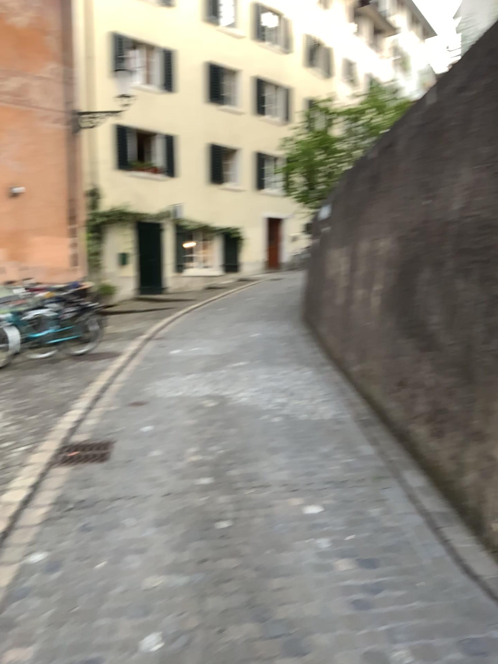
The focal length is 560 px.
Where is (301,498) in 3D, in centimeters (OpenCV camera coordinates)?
(31, 102, 339)

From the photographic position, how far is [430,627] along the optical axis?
2.24 meters

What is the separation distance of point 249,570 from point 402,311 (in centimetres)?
235

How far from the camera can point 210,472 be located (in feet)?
12.5

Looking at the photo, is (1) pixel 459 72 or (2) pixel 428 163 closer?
(1) pixel 459 72

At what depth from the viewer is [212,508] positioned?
3273mm

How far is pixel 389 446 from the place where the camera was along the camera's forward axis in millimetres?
4113

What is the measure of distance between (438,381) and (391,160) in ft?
7.67

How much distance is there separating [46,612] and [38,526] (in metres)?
0.81

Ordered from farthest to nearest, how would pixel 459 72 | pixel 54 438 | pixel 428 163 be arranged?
pixel 54 438
pixel 428 163
pixel 459 72

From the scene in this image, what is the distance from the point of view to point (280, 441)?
4.39 m

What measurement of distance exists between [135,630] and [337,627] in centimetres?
81

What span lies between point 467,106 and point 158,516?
3022mm

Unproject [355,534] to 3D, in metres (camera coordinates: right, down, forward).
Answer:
(0.56, 1.08, 2.94)

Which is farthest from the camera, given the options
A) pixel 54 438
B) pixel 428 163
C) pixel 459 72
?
pixel 54 438

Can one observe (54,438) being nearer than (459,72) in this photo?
No

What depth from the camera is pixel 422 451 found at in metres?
3.56

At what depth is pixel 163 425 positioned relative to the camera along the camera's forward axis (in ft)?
15.9

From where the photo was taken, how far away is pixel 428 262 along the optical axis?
374 cm

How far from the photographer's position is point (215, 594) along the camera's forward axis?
2455mm

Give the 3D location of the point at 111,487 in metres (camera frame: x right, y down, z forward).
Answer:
(-0.89, 1.01, 3.59)

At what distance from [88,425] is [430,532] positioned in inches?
121
